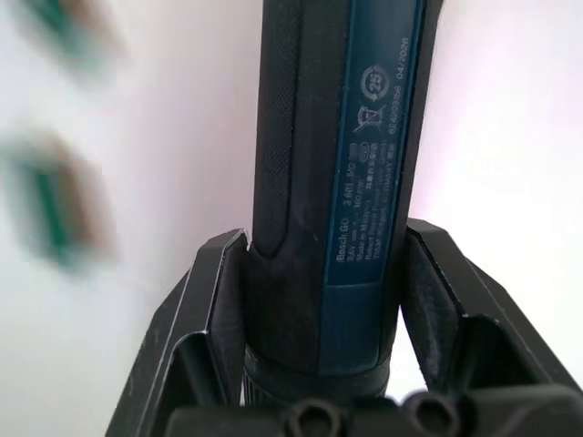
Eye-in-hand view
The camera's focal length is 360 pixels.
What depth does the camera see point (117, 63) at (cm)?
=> Around 14.1 centimeters.
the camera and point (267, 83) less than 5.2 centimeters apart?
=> No.
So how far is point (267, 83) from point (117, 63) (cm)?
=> Around 10.1 centimeters.
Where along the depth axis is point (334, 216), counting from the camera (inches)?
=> Around 2.7 inches.
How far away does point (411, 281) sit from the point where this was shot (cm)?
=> Around 7.9 centimeters.
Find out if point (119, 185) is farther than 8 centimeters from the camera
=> Yes.
